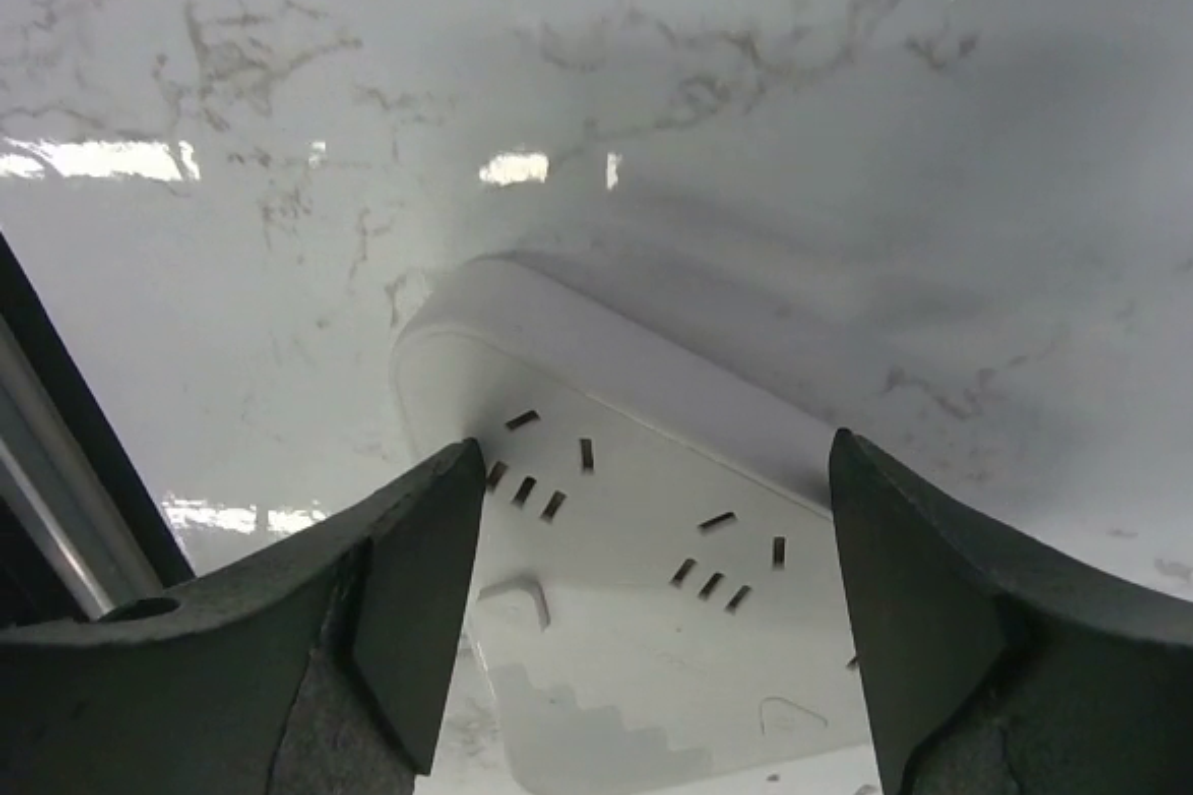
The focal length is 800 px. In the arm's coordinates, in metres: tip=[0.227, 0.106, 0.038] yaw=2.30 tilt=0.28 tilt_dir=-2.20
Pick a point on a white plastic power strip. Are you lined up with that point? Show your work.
White plastic power strip: pixel (661, 639)
Spot straight below the gripper: (653, 458)
Gap right in the picture ≈ 0.001 m
Gap up in the picture ≈ -0.042 m
Picture right, in the arm's axes = (cos(yaw), sin(yaw)) = (cos(2.30), sin(2.30)) = (-0.666, 0.746)
Picture up, in the arm's axes = (-sin(yaw), cos(yaw)) = (-0.746, -0.666)
Move = gap right × picture right + gap up × picture up = 0.001 × (-0.666, 0.746) + (-0.042) × (-0.746, -0.666) = (0.031, 0.029) m
New position = tip + move = (0.227, 0.106) + (0.031, 0.029) = (0.258, 0.135) m
Distance to move = √(0.031² + 0.029²) = 0.042 m
Lined up (within 0.02 m)? 0.042 ≥ 0.02, so no
